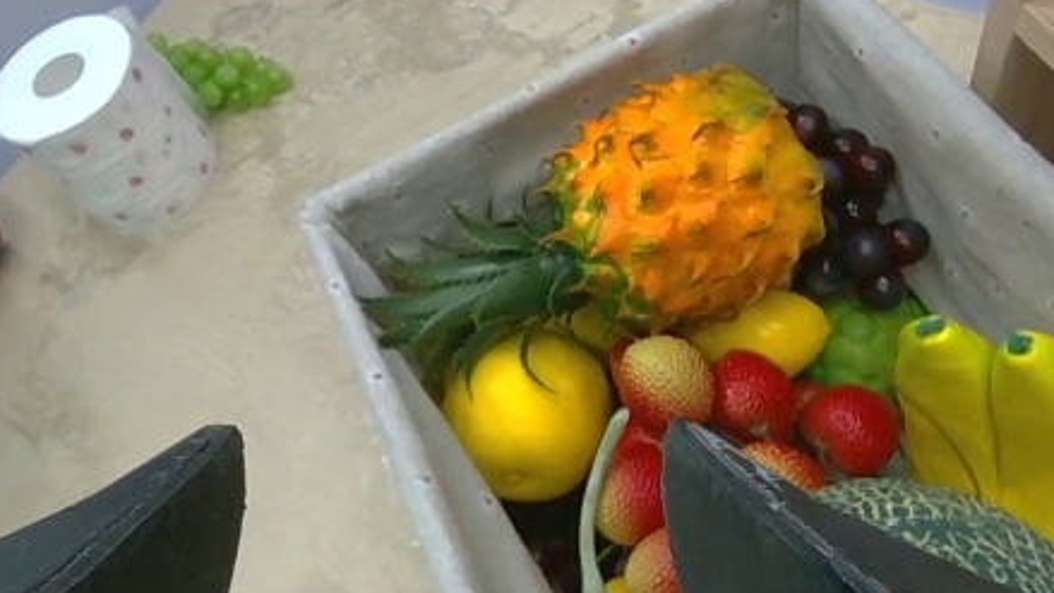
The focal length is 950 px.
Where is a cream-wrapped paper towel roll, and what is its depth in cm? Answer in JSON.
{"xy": [90, 99], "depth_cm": 59.7}
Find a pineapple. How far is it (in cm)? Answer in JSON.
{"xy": [683, 205], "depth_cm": 34.8}
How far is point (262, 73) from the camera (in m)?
0.70
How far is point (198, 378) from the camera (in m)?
0.61
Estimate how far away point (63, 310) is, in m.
0.68
